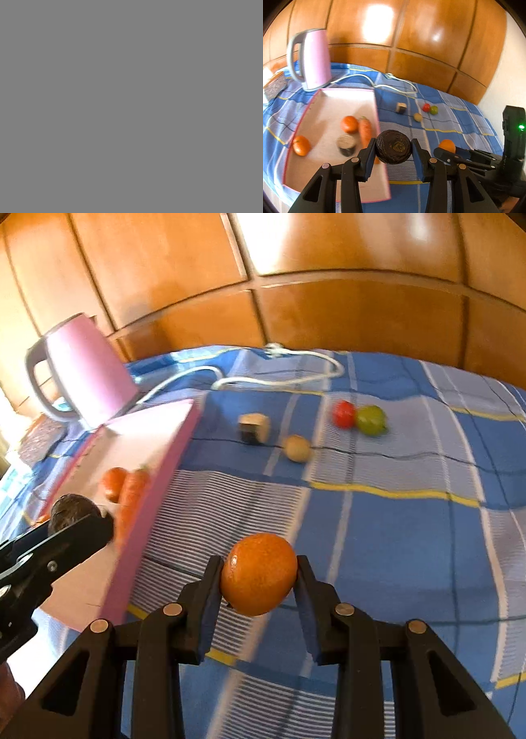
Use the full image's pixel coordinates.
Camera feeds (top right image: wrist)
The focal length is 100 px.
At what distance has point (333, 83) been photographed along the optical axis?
348mm

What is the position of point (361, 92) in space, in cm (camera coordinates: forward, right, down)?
(30.3, -10.0, -6.7)

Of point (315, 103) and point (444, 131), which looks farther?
point (444, 131)

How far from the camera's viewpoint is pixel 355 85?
34.4 centimetres

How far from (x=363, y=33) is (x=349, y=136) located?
0.469m

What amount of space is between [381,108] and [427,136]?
160 millimetres

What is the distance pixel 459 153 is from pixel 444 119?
207mm

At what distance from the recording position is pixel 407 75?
51.0 cm

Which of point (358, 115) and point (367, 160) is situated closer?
point (367, 160)

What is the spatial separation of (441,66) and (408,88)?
25.8cm

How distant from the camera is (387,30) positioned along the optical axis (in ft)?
1.153

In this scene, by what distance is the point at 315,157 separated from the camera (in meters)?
0.141

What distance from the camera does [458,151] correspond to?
0.502ft

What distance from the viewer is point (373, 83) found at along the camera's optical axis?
413 millimetres

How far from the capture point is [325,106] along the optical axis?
0.811ft

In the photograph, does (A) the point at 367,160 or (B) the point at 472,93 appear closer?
(A) the point at 367,160

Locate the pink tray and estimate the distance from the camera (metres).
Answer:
(312, 105), 0.216 metres

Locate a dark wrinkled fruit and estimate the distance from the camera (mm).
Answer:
[394,146], 104 mm

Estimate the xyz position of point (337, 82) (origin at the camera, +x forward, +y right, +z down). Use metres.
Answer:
(0.357, -0.233, -0.130)
